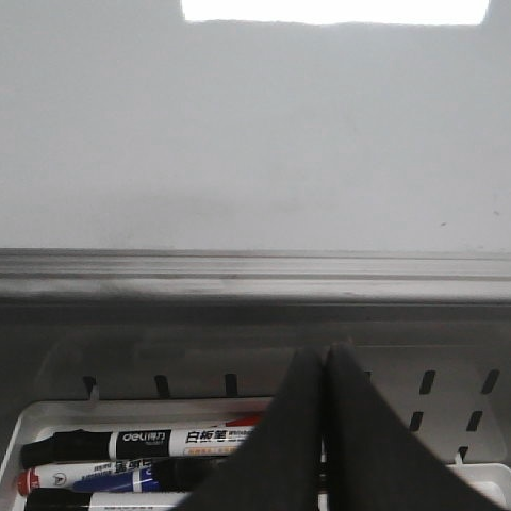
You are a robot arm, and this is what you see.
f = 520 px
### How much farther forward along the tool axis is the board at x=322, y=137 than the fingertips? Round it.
11 centimetres.

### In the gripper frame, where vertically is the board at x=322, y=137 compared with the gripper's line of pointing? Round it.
4 centimetres up.

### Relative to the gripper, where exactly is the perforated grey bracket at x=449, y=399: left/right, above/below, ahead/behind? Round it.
8 centimetres to the right, then 14 centimetres down, then 17 centimetres forward.

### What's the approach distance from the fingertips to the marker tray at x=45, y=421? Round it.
16 centimetres.

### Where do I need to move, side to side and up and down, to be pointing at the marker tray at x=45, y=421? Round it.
16 centimetres to the left, then 13 centimetres down.

